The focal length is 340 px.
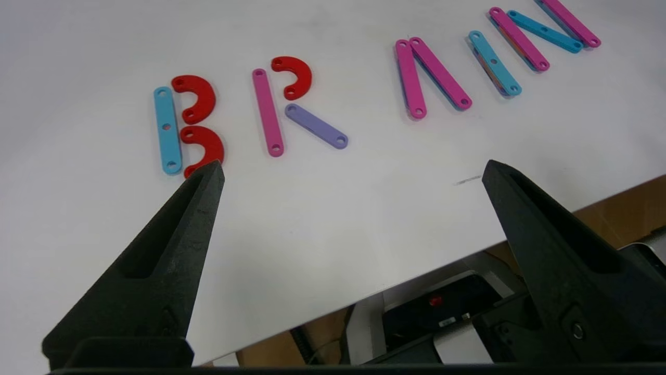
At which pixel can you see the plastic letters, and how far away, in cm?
[317,126], 39.2 cm

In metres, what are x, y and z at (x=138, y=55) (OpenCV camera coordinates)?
(-0.249, -0.168, 0.432)

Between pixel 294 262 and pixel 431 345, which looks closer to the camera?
pixel 294 262

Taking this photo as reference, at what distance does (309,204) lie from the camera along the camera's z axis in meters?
0.358

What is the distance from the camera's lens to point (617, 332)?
0.066 metres

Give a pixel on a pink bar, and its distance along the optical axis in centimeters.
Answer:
(268,111), 39.7 centimeters

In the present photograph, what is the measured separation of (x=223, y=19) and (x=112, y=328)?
49.2 cm

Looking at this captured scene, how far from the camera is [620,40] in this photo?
0.491 m

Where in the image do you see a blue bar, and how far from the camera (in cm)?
[166,130], 37.3 cm

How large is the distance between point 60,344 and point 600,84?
596mm

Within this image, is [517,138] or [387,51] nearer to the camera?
[517,138]

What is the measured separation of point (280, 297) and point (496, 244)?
22.8cm

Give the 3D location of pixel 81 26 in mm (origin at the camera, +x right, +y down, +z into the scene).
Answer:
(-335, -215, 450)

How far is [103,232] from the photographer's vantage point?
0.333m

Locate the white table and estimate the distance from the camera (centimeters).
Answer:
(322, 208), 35.7 centimeters

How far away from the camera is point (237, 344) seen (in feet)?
0.974

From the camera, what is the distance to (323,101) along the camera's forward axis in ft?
1.365

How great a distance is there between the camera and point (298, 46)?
0.453 meters

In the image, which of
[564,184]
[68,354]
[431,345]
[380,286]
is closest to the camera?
[68,354]

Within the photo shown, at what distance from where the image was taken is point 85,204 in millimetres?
344

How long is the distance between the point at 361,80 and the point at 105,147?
31.4cm
